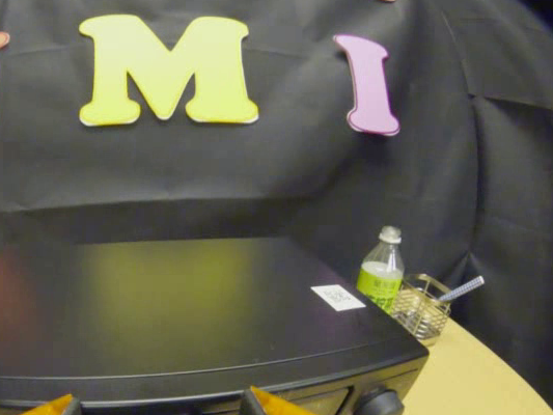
(1) distance from the toaster oven at 157,328 to point 185,329 in centimeters? If it isn't there, say n/a.
Solution: The direct distance between the toaster oven at 157,328 and point 185,329 works out to 1.6 centimetres.
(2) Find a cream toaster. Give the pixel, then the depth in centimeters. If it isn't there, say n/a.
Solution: n/a
(3) What's the range from the camera to the round black knob in centimeters? If it isn't there, say n/a.
Solution: Looking through the camera, the round black knob is about 16.4 centimetres away.
(4) Work out how far the small white sticker is from the camera's viewpoint. Give it in centimeters. If it isn't there, say n/a.
Solution: From the lens, the small white sticker is about 23.5 centimetres away.
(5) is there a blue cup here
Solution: no
(6) Which object has the greater depth, point 223,227 or point 240,292?
Solution: Of point 223,227 and point 240,292, the camera is farther from point 223,227.
(7) Give a pixel on a green label, and its distance along the optical axis in centimeters. If it isn't there, say n/a.
Solution: 381,272, 42.9 centimetres
